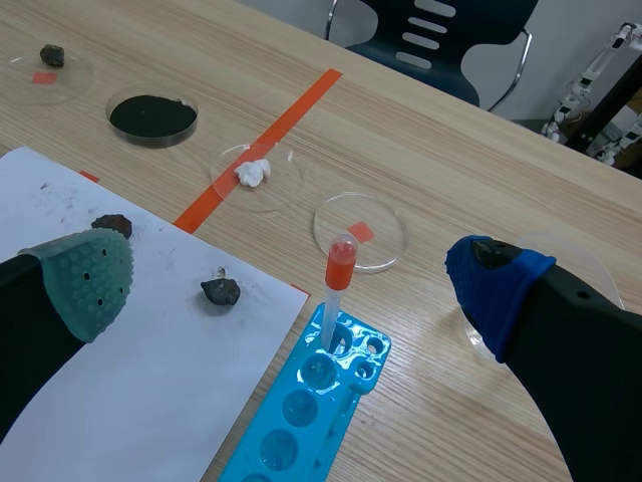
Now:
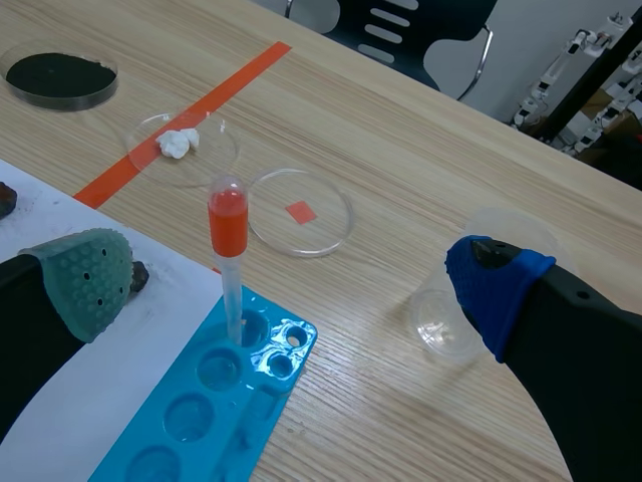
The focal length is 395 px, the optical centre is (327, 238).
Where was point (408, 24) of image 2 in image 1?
[445, 31]
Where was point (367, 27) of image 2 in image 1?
[405, 35]
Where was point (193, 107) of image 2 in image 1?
[261, 138]
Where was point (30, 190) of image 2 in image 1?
[140, 219]
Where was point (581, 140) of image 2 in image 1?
[626, 135]
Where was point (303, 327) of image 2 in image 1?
[379, 338]
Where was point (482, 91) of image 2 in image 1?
[521, 89]
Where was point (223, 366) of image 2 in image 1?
[319, 369]
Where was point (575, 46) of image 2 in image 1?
[619, 40]
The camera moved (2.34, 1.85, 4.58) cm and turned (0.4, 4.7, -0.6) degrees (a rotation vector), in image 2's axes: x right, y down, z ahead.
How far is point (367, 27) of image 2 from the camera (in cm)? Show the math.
In image 1: (405, 35)
Lens distortion: small
Corrected for the turn = (405, 35) rotated by (-0.4, -4.7, 0.6) degrees = (374, 42)
Shift in y = 42 - 27 = 15 px
Pixels from centre = 42 - 238 = -196 px
Depth = (focal length * move down - pixels from centre * move ahead) / shift = (395 * 1.85 - (-196) * 4.58) / 15 = (730.75 - (-897.68)) / 15 = 1628.43 / 15 = 108.6 cm
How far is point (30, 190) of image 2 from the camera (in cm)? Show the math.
In image 1: (140, 219)
Lens distortion: small
Corrected for the turn = (140, 219) rotated by (-0.4, -4.7, 0.6) degrees = (99, 219)
Shift in x = 99 - 30 = 69 px
Pixels from centre = 99 - 327 = -228 px
Depth = (focal length * move right - pixels from centre * move ahead) / shift = (395 * 2.34 - (-228) * 4.58) / 69 = (924.3 - (-1044.24)) / 69 = 1968.54 / 69 = 28.5 cm
